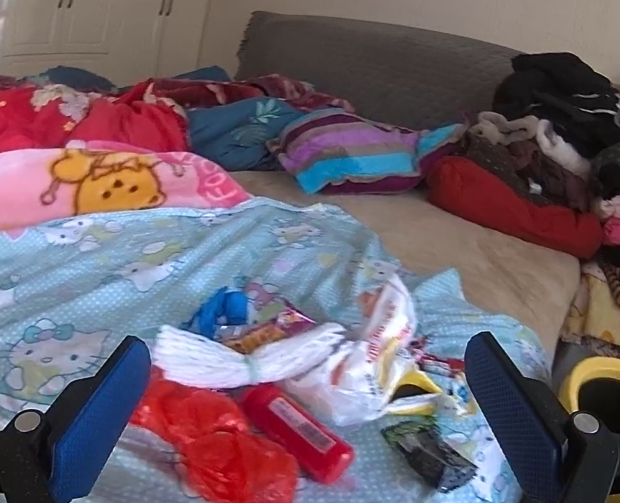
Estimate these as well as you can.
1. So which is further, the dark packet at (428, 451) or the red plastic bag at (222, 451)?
The dark packet
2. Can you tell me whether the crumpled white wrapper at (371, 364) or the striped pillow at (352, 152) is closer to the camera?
The crumpled white wrapper
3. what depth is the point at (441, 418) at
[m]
0.312m
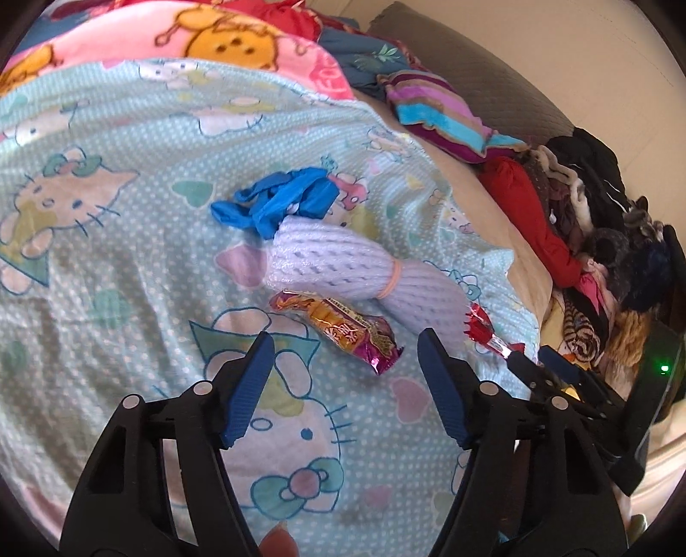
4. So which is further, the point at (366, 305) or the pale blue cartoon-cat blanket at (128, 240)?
The point at (366, 305)
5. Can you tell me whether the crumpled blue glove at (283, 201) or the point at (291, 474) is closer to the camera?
The point at (291, 474)
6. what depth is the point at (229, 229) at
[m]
0.155m
